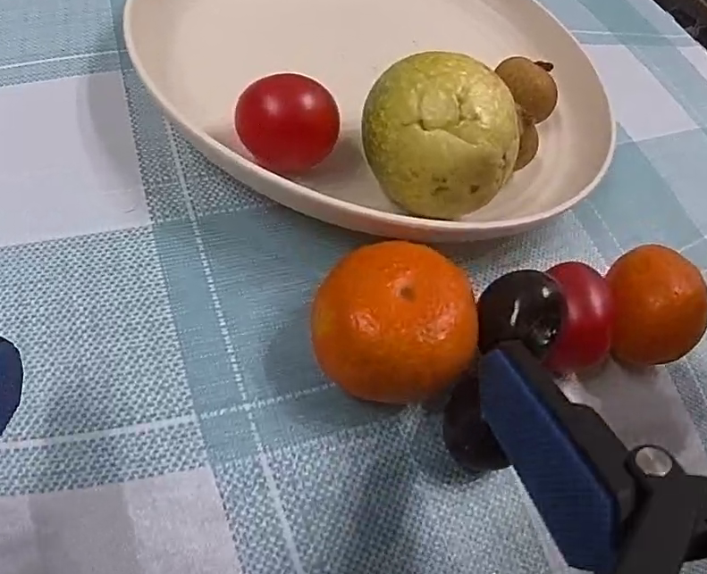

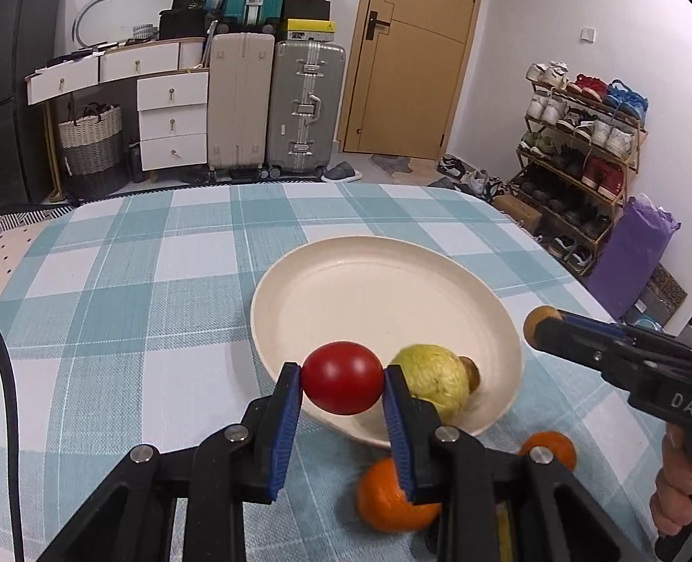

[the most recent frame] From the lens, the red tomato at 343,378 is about 11.4 cm away.
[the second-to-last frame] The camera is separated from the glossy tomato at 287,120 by 17.3 cm.
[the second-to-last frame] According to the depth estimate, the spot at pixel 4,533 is 11.6 cm from the camera.
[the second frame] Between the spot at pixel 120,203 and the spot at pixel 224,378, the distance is 36.3 cm.
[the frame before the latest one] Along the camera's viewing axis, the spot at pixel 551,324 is 15.3 cm out.
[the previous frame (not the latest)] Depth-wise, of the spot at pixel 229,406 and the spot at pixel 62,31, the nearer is the spot at pixel 229,406.
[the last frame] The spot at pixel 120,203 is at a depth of 38.5 cm.
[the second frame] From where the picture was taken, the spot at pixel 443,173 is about 249.9 cm away.
